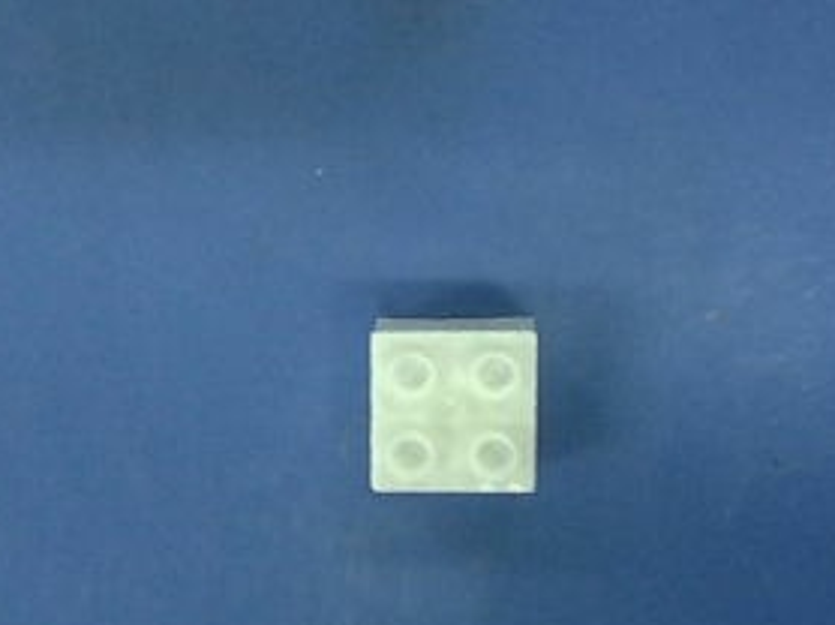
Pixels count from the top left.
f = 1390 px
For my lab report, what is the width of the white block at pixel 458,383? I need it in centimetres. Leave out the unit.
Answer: 3.5
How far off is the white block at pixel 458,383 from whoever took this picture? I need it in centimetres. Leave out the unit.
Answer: 29.8
